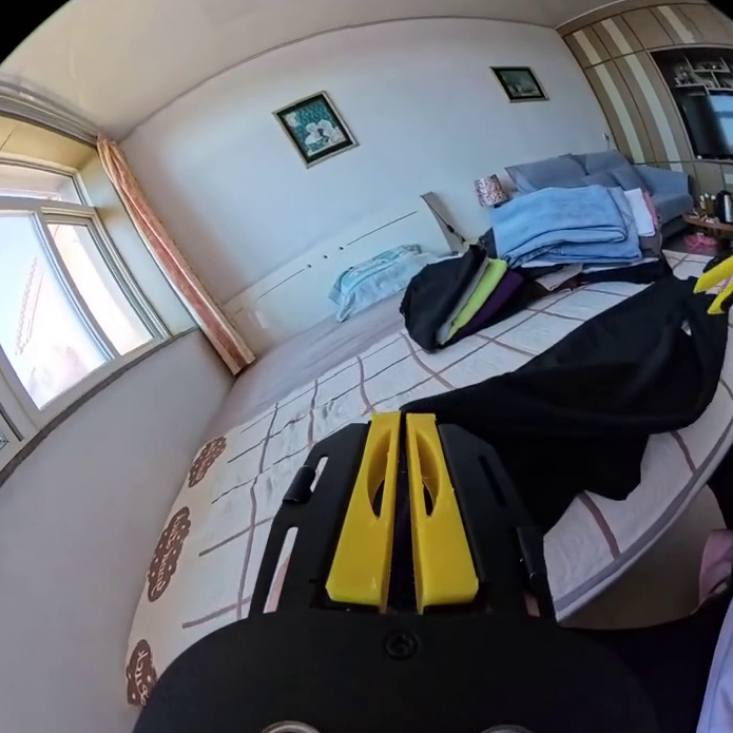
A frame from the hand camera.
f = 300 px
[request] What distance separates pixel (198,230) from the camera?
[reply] The camera sees pixel (198,230) at a depth of 2304 mm.
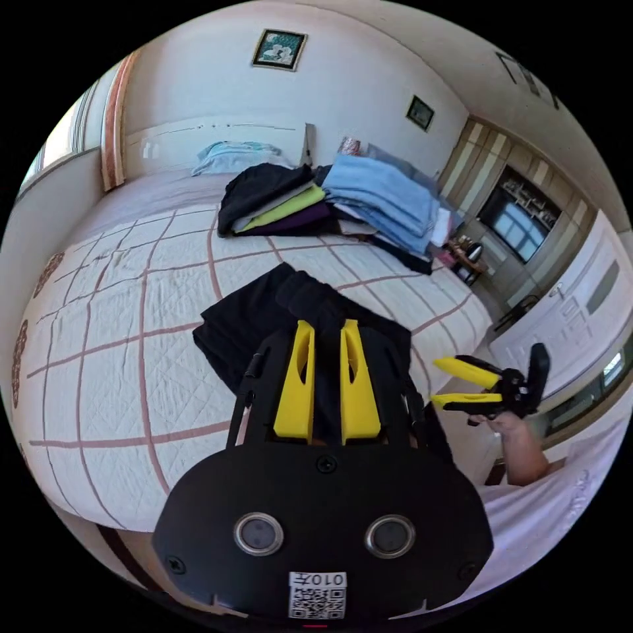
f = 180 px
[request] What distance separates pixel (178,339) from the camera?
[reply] The camera sees pixel (178,339) at a depth of 320 mm.
